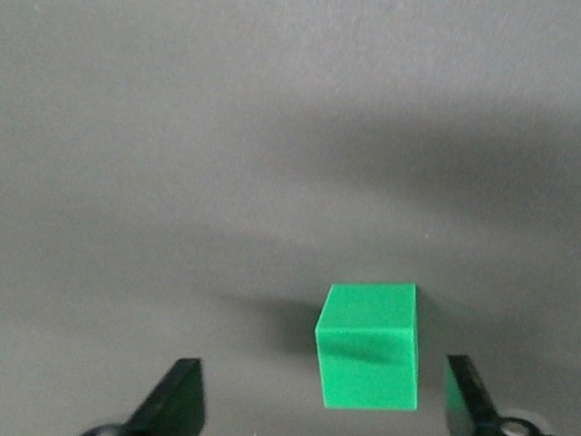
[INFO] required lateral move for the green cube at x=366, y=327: Right
